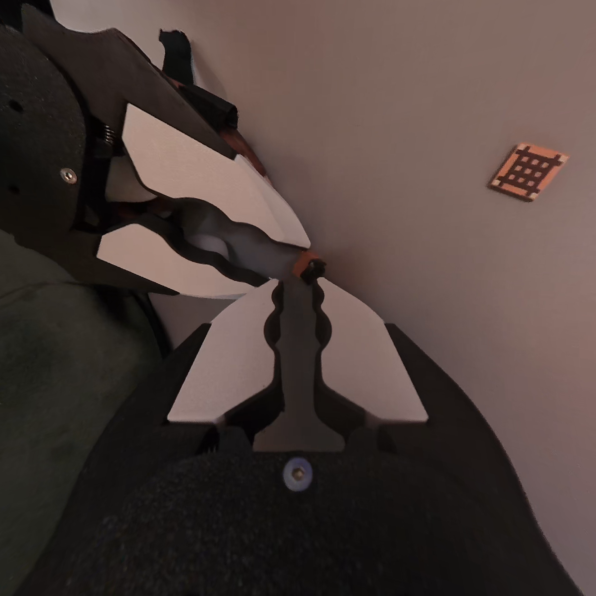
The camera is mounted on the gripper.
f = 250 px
the point at (457,375) z distance from camera	116 millimetres
the point at (318,215) z distance from camera	145 millimetres
the point at (33,309) z distance from camera	190 millimetres
the point at (520,391) z distance from camera	104 millimetres
the point at (33,120) z distance from camera	89 millimetres
the point at (91,279) z distance from camera	127 millimetres
